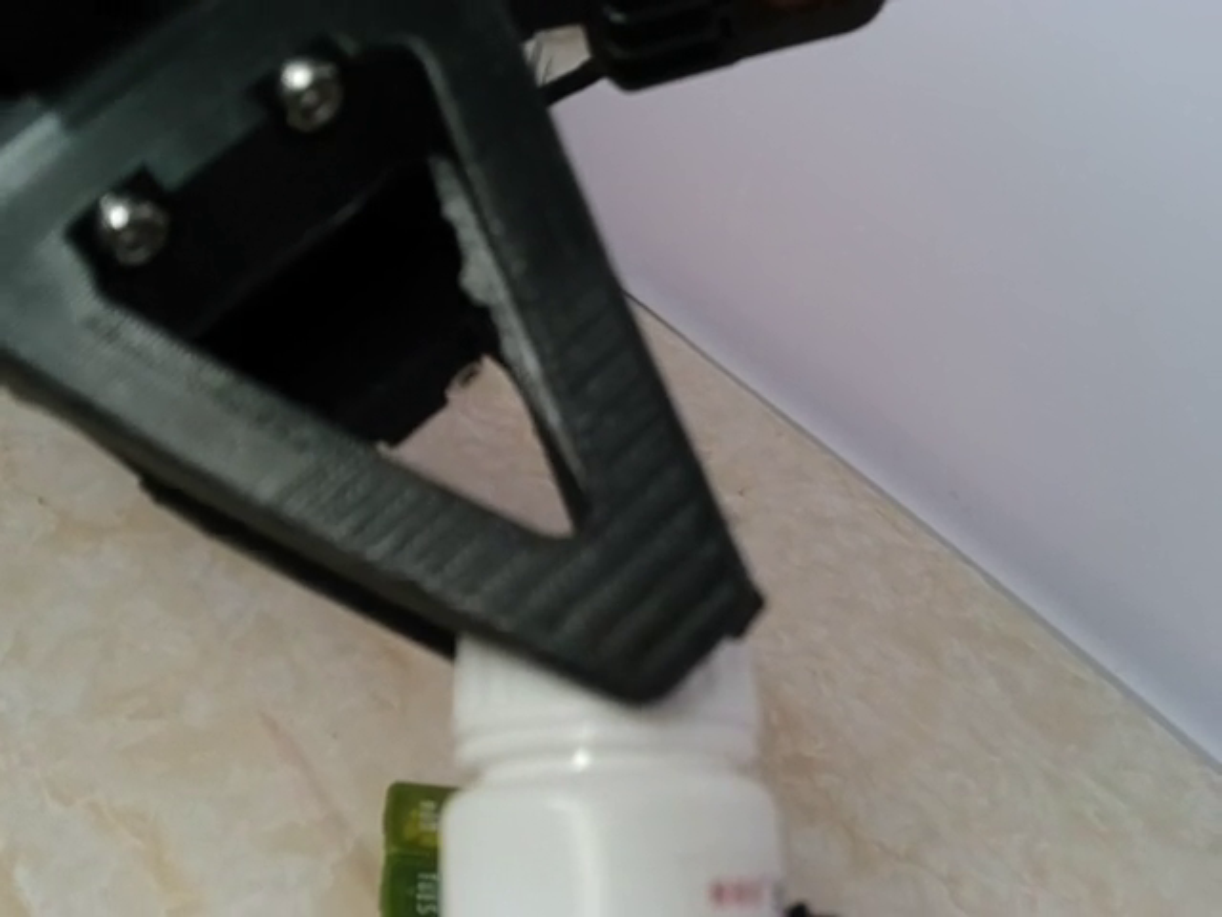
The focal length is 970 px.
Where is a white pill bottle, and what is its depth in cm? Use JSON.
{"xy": [604, 810], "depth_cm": 7.5}
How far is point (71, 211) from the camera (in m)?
0.078
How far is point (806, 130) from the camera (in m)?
0.641
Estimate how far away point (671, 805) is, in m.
0.076
